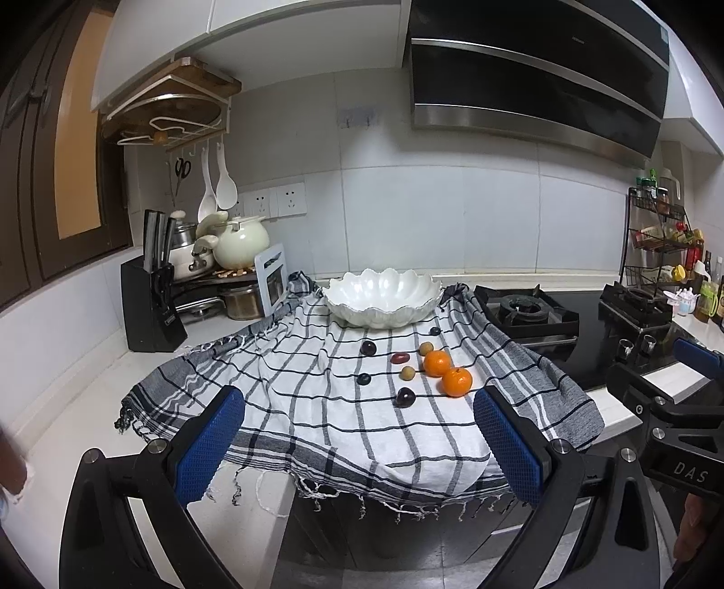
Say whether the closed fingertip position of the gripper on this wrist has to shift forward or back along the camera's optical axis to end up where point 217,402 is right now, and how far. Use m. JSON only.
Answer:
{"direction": "back", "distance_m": 0.034}

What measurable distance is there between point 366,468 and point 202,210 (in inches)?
28.38

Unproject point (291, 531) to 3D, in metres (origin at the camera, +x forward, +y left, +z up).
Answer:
(0.258, 0.084, -0.280)

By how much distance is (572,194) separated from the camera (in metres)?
0.638

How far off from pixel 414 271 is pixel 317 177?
14.79 inches

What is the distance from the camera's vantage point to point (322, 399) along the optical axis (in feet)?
1.290

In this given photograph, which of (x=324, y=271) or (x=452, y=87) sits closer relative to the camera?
(x=452, y=87)

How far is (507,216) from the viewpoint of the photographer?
0.700 metres

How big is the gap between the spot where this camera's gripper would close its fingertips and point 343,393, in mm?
299

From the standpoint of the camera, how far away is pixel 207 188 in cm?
63.0

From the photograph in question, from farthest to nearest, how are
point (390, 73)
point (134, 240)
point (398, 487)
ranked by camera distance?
point (134, 240) → point (390, 73) → point (398, 487)

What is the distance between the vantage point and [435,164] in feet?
2.183

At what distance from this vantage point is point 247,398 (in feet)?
1.327

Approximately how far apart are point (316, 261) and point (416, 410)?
558 millimetres

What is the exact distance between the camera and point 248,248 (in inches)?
25.44

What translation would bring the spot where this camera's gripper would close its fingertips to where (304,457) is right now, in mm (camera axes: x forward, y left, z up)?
(162, 65, -143)

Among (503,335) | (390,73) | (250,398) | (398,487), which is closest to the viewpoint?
(398,487)

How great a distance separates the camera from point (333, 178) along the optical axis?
2.314 feet

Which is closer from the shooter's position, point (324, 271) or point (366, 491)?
point (366, 491)

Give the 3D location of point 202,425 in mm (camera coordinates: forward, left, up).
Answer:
(82, 56, -42)

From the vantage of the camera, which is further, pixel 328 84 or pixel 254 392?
pixel 328 84

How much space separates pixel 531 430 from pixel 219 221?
0.697 m

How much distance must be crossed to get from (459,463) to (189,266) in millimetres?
736

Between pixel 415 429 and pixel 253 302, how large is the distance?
0.515m

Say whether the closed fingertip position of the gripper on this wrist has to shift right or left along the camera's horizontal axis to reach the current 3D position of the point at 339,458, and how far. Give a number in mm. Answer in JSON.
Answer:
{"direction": "left", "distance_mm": 22}

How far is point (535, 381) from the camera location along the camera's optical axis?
365 millimetres

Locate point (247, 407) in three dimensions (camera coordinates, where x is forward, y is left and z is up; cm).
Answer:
(38.3, 17.1, -15.3)
